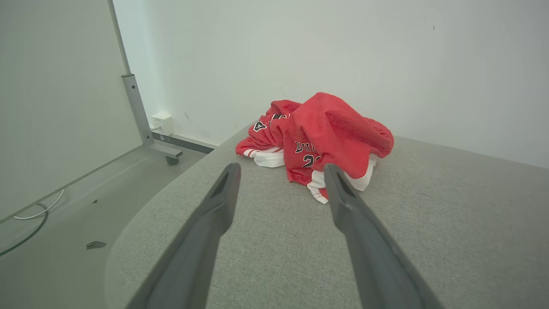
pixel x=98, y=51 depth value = 0.67 metres
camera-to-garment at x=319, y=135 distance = 0.25 metres
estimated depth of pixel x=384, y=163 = 0.36 metres
